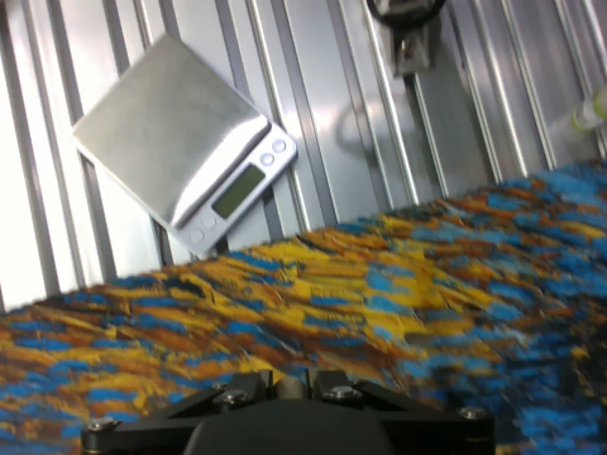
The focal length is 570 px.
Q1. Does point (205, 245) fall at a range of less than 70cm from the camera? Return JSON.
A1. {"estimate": true}

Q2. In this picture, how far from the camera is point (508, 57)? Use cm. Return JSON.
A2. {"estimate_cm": 41.5}

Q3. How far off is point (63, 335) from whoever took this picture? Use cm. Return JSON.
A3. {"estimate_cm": 38.7}

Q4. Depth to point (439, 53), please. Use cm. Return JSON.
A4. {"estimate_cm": 41.4}

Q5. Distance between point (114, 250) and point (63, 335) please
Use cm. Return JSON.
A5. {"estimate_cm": 6.5}

